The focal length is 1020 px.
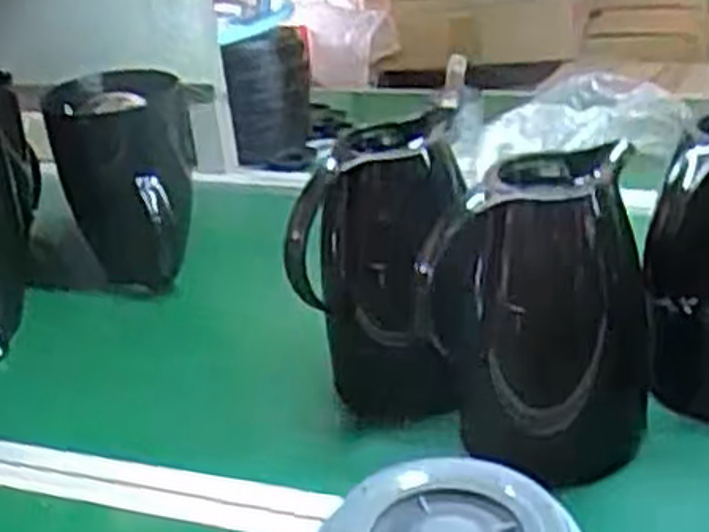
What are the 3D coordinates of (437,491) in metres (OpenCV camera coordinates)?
(0.040, 0.110, 0.493)

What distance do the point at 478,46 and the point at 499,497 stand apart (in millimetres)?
1544

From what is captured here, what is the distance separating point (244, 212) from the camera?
1209 mm

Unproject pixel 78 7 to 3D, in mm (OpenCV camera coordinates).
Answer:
(-326, -306, 1205)

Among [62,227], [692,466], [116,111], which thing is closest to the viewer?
[692,466]

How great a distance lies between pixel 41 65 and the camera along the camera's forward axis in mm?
1269

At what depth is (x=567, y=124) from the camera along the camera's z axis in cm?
112.1

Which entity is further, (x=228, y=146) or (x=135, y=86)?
(x=228, y=146)

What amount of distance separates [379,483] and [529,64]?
1.554m

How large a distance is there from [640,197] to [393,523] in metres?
0.702

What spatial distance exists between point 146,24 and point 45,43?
16.0cm

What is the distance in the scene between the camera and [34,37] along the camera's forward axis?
125.1 centimetres

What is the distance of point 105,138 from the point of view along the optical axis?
0.972 meters

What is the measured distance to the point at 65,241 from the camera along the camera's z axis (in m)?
1.171

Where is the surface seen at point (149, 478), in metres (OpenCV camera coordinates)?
(-0.144, 0.149, 0.714)

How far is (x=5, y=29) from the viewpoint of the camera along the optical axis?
4.124 feet

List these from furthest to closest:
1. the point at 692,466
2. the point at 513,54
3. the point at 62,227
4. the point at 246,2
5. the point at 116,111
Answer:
1. the point at 513,54
2. the point at 246,2
3. the point at 62,227
4. the point at 116,111
5. the point at 692,466

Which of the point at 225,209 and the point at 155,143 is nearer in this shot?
the point at 155,143

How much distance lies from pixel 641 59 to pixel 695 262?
1397 millimetres

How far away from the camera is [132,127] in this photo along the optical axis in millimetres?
959

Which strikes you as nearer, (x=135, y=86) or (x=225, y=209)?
(x=135, y=86)

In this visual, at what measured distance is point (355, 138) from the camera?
2.412 ft

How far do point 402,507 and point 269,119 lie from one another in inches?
32.15
